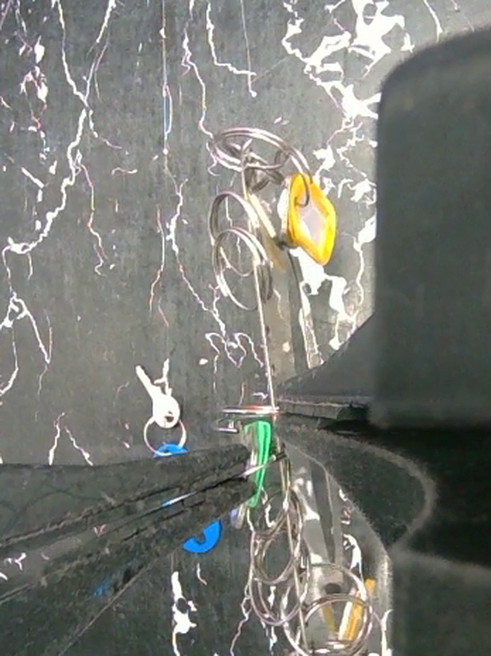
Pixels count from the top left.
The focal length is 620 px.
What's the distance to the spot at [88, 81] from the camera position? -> 312 millimeters
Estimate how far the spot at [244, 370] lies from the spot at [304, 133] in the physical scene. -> 106 millimeters
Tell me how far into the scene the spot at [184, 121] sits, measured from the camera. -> 294 millimeters
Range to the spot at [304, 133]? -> 276 millimeters
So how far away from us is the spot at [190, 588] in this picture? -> 261 millimeters
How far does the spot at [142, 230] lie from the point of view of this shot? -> 292 millimeters
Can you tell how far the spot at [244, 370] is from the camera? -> 269 millimeters
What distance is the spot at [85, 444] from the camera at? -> 285 millimeters
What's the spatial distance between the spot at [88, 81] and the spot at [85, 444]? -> 180 millimeters
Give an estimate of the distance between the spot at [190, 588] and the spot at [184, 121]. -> 213 millimeters
